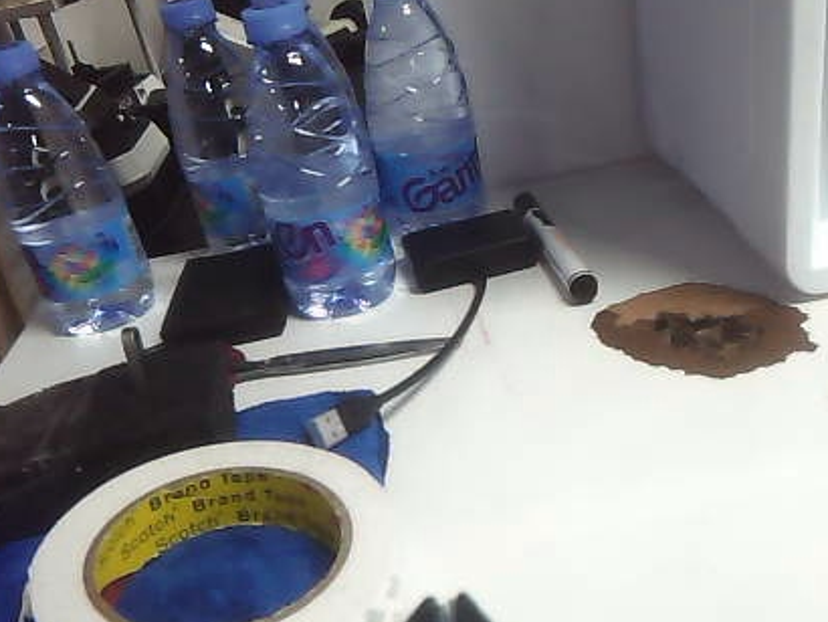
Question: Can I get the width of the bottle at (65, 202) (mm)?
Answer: Roughly 60 millimeters

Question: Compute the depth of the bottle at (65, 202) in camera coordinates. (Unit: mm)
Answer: Roughly 546 millimeters

